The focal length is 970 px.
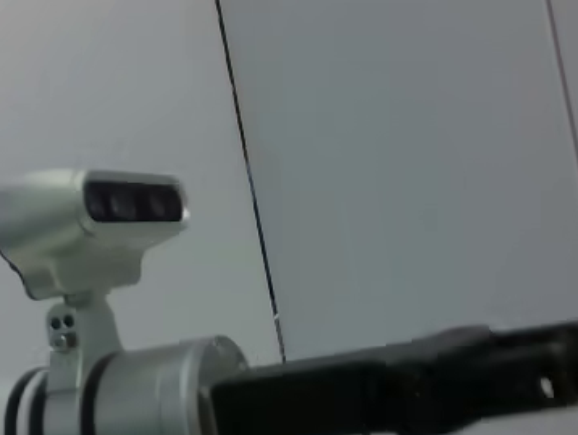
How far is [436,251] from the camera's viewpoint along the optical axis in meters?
0.786

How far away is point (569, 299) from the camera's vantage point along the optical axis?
68.3 centimetres

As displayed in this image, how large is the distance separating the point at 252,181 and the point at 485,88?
1.081 ft

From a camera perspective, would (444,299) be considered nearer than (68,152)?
Yes

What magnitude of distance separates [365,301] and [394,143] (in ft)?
0.482

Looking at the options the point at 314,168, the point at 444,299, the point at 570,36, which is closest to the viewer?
the point at 570,36

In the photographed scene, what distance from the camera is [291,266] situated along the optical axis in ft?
3.142

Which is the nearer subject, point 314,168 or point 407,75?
point 407,75

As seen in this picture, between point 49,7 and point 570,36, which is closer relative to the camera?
point 570,36

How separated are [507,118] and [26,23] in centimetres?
46.2

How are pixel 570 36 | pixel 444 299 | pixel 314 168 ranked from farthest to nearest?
pixel 314 168
pixel 444 299
pixel 570 36

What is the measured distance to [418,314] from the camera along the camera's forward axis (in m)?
0.813

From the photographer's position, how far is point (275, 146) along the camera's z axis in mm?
959

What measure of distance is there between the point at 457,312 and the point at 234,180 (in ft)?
1.008

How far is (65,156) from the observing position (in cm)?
91.3

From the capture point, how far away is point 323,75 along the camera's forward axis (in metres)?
0.883

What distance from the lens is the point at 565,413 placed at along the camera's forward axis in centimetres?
69.7

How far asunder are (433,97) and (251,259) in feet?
0.961

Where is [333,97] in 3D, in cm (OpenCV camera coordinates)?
(3.9, -10.6, 87.6)

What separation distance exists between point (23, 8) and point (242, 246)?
30.8 cm

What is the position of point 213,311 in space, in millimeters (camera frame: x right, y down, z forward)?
(-74, 92, 957)

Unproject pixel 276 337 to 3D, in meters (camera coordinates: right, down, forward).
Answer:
(-0.012, 0.121, 0.983)

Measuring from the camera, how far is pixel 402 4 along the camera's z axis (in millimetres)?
790
